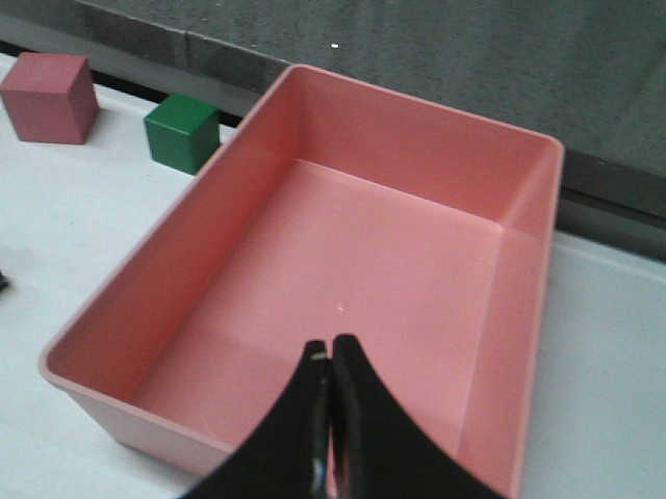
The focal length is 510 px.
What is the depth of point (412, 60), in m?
0.492
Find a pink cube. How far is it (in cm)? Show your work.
Pixel: (47, 93)
Edges: (47, 141), (51, 54)
Size in the image = sqrt((51 - 47)^2 + (141 - 54)^2) = 87 px
Physical size: about 8.2 cm
Depth = focal length * physical size / size in the image = 510 * 8.2 / 87 = 48.1 cm
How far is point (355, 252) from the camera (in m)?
0.442
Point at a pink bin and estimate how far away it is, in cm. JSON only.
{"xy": [370, 212], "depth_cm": 47.6}
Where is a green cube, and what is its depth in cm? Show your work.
Pixel: (183, 125)
Edges: (168, 166), (193, 99)
Size in the image = sqrt((193 - 168)^2 + (166 - 99)^2) = 72 px
Physical size: about 6.8 cm
Depth = focal length * physical size / size in the image = 510 * 6.8 / 72 = 48.2 cm
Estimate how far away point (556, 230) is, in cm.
49.6
